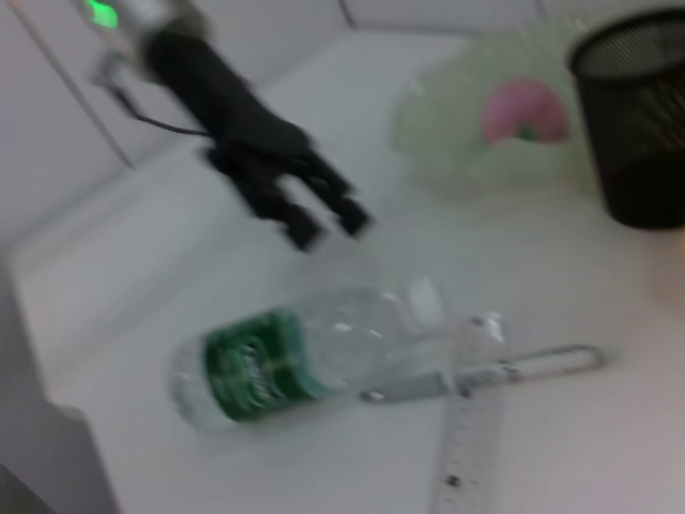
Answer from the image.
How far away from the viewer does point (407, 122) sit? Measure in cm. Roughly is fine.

57 cm

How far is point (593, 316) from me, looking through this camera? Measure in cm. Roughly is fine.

38 cm

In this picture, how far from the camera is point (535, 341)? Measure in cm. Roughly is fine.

38 cm

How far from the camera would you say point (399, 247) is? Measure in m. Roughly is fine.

0.51 m

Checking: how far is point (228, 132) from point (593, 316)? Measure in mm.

248 mm

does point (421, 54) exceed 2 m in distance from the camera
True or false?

False

